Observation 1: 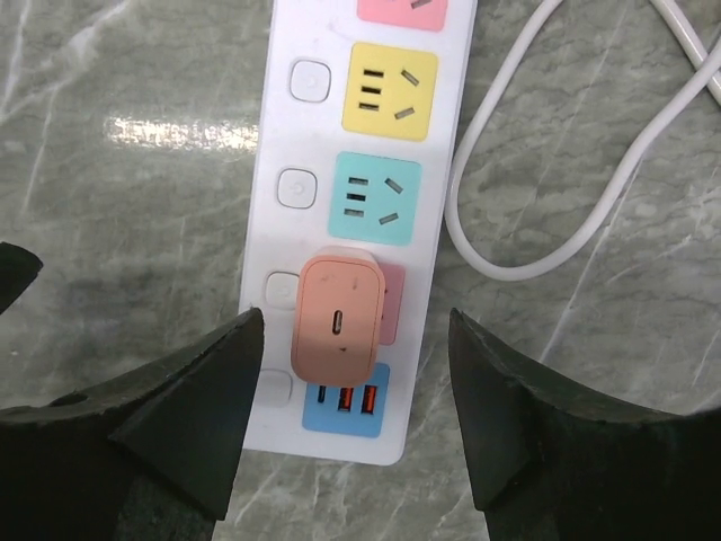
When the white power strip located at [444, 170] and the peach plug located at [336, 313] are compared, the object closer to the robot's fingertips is the peach plug.
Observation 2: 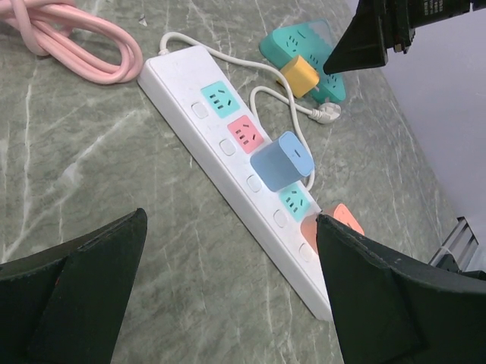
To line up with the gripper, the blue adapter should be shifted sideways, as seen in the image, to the left.
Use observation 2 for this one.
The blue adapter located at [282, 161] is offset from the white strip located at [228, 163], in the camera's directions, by 4.7 cm to the right, 0.1 cm up and 0.8 cm back.
